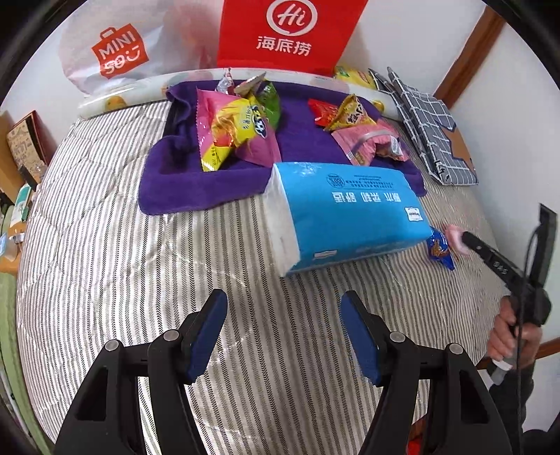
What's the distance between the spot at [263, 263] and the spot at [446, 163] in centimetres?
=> 41.4
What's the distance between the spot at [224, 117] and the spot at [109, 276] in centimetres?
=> 18.8
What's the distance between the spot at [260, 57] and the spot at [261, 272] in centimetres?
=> 36.5
